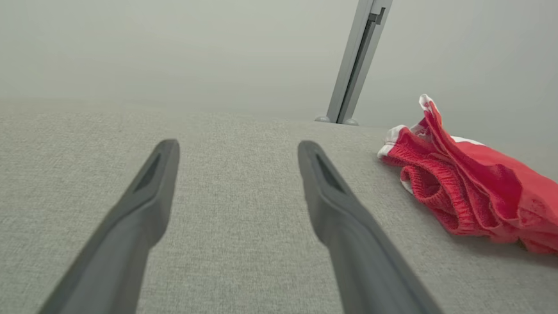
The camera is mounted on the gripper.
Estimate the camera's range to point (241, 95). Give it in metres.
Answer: 0.717 metres
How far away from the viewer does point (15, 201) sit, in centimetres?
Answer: 22.7 centimetres
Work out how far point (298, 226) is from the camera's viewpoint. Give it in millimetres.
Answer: 261 millimetres
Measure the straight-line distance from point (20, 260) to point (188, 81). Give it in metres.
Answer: 0.553 metres
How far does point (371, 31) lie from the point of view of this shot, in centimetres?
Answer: 67.5 centimetres
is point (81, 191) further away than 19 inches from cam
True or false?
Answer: False
